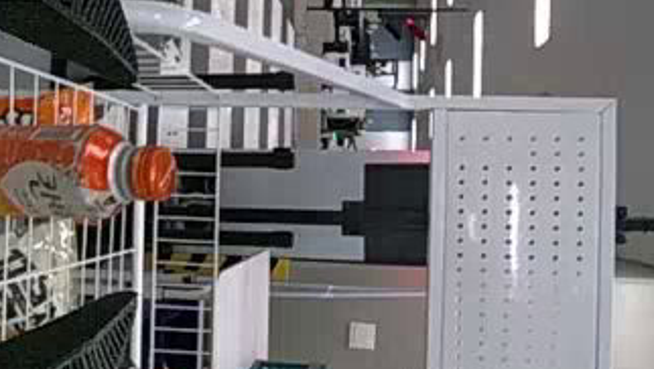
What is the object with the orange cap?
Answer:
A drink bottle
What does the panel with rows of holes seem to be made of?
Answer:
It seems to be made of painted metal.
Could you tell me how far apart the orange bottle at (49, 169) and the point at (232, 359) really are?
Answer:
1.16 m.
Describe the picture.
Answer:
A sideways view shows an orange-capped bottle and some packages in a white wire basket between two black gripper fingers, with a perforated grey panel and an indoor room beyond.
